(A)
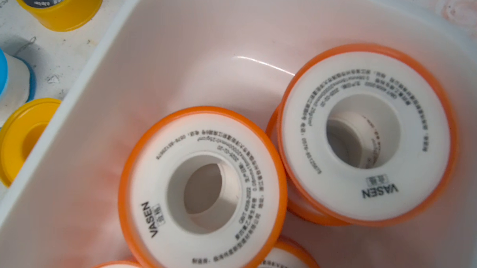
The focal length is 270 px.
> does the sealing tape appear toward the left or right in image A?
Right.
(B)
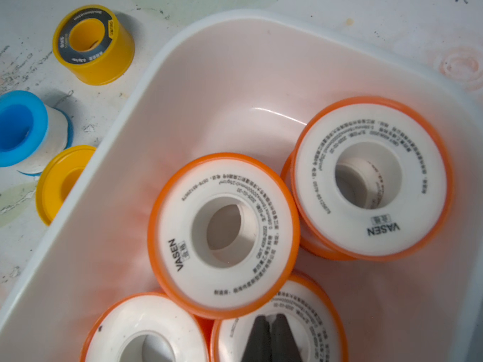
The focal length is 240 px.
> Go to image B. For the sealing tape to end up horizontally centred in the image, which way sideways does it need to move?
Left.
